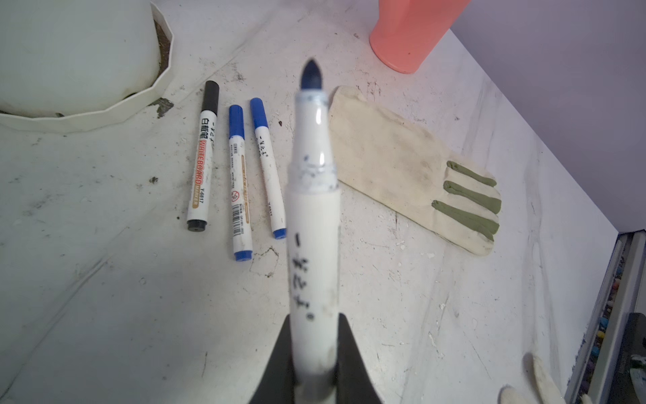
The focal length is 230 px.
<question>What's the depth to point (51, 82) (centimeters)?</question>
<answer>14.5 centimeters</answer>
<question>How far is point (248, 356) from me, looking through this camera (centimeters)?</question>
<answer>16.0 centimeters</answer>
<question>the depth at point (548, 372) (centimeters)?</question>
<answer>23.9 centimeters</answer>
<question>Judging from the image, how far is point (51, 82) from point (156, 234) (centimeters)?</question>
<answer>11.0 centimeters</answer>
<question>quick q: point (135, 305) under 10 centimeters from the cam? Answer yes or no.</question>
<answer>No</answer>
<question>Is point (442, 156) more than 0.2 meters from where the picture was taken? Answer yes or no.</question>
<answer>Yes</answer>
